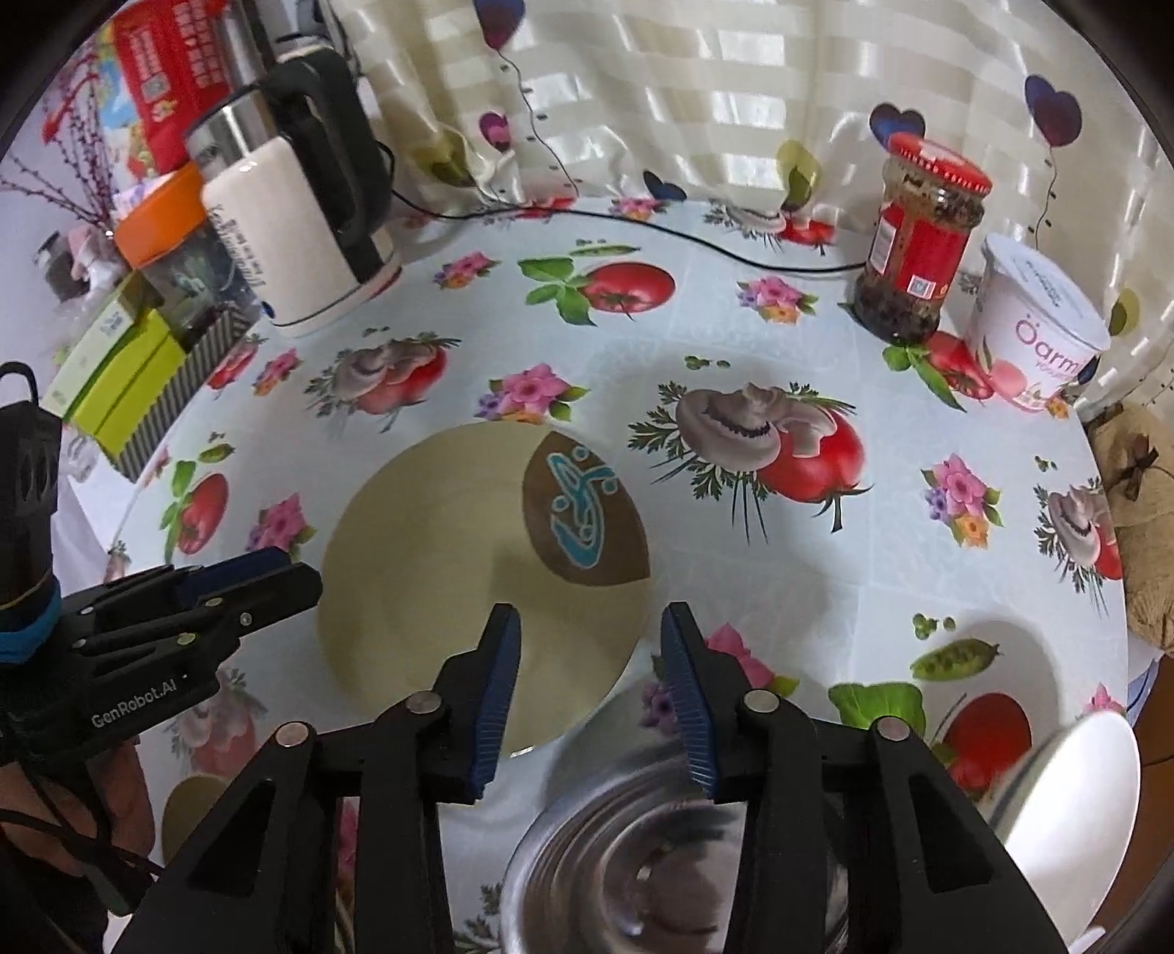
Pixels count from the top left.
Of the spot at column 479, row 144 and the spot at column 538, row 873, the spot at column 538, row 873 is lower.
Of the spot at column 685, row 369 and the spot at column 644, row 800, the spot at column 685, row 369 is lower.
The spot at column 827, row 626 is 0.000 metres above the table.
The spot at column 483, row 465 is 0.016 metres above the table.
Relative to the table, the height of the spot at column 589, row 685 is 0.017 metres.
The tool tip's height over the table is 0.046 metres.
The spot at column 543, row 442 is 0.020 metres above the table.
